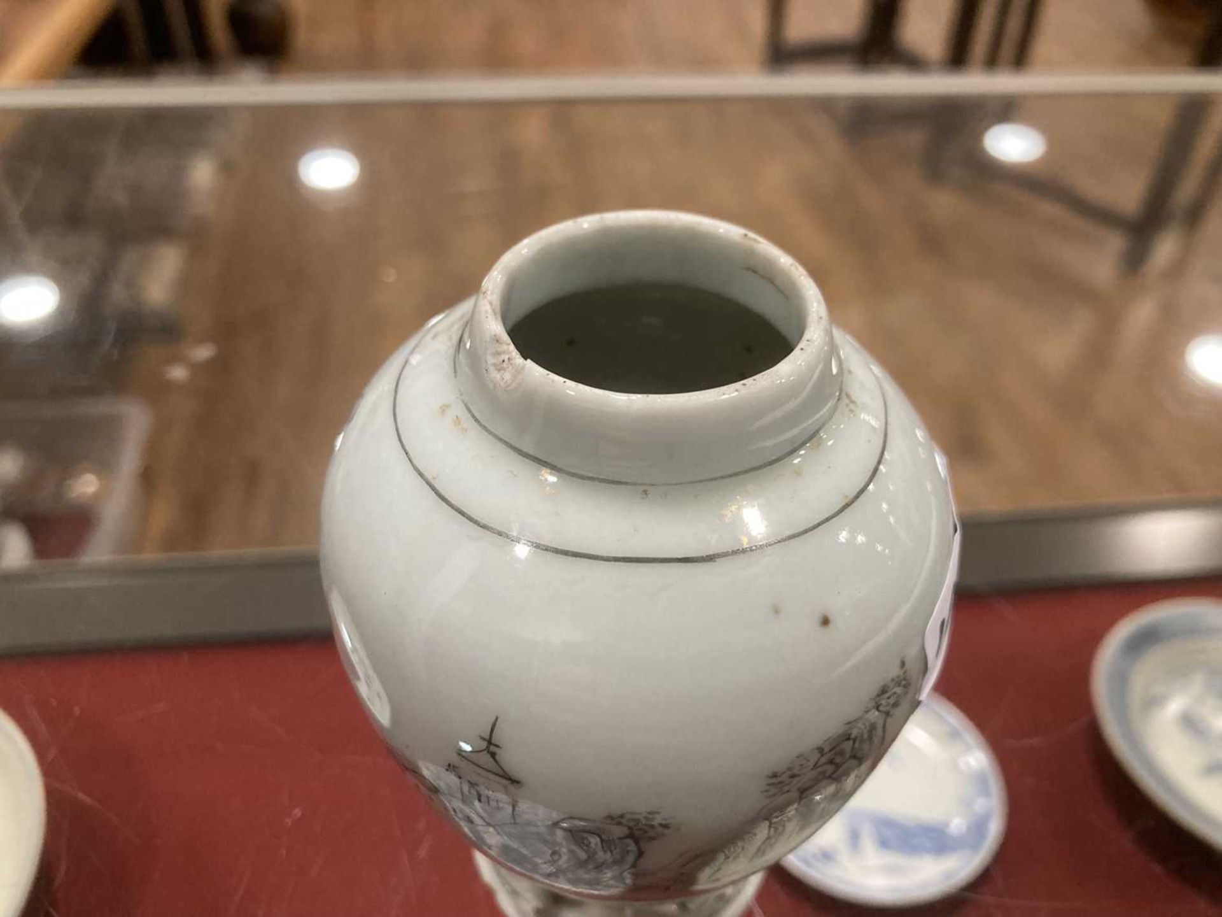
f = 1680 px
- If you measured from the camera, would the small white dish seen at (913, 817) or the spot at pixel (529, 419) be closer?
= spot at pixel (529, 419)
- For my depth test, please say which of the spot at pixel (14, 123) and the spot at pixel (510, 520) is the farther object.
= spot at pixel (14, 123)
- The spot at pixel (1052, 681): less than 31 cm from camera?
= no
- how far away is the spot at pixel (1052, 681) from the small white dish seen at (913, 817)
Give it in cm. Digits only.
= 10.5
